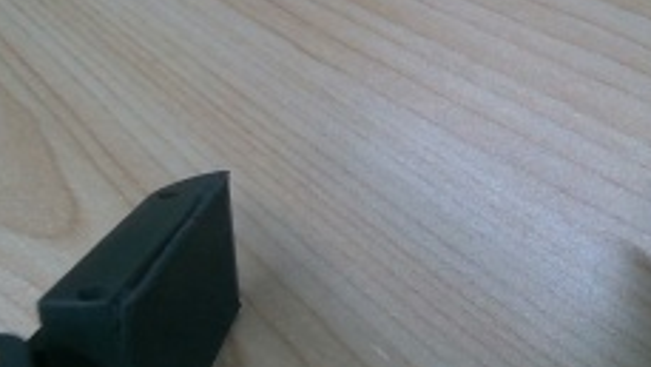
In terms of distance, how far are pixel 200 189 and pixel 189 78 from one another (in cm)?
5.1

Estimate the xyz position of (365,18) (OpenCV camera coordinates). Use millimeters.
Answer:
(9, -36, 134)

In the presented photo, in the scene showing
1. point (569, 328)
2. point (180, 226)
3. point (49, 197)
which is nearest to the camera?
point (180, 226)

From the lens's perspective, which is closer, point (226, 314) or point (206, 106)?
point (226, 314)

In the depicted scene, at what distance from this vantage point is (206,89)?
12.9cm

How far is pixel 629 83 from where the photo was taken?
0.119 metres

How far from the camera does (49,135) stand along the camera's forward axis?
128 mm

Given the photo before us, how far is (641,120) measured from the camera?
11.5cm

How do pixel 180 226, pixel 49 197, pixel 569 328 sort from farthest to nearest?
pixel 49 197
pixel 569 328
pixel 180 226

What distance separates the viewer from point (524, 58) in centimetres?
12.4

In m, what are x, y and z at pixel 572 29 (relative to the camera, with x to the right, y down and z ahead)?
(0.053, -0.033, 0.126)

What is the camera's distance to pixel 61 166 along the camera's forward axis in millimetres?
124

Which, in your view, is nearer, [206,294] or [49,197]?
[206,294]

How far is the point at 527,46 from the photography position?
0.412ft

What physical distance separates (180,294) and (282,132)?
0.054 meters

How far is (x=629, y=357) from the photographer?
0.313 ft

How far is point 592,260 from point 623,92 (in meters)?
0.038

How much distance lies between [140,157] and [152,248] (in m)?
0.055

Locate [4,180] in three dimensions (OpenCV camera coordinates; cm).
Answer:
(-5.9, -0.1, 12.4)

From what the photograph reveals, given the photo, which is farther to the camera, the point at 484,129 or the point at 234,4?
the point at 234,4

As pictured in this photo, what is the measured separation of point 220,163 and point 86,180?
2.5cm

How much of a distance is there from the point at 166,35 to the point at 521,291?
0.091 m

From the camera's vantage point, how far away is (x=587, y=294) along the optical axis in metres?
0.101
